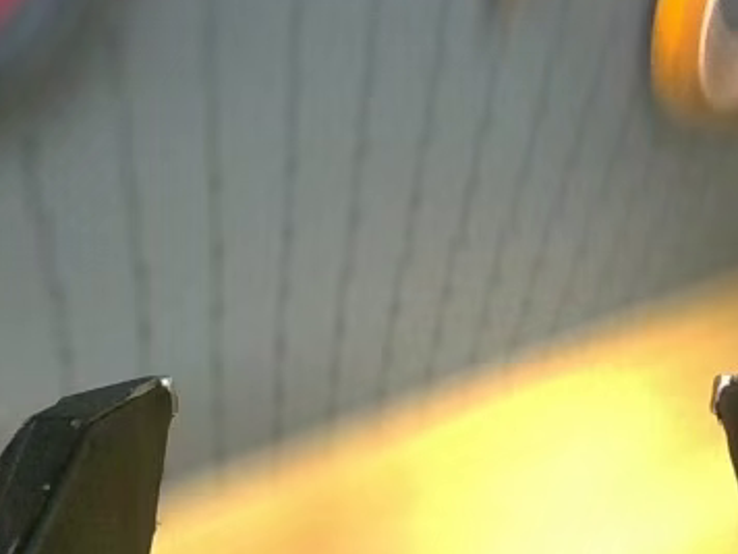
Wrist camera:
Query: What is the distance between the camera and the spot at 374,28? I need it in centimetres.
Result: 23.6 centimetres
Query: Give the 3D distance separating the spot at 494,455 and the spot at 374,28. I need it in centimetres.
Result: 18.3 centimetres
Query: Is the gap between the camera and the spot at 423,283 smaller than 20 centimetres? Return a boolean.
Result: false
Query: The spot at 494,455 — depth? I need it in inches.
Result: 13.2 inches
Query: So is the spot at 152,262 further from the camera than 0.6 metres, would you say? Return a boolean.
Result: false
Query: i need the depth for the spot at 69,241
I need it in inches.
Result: 9.1 inches
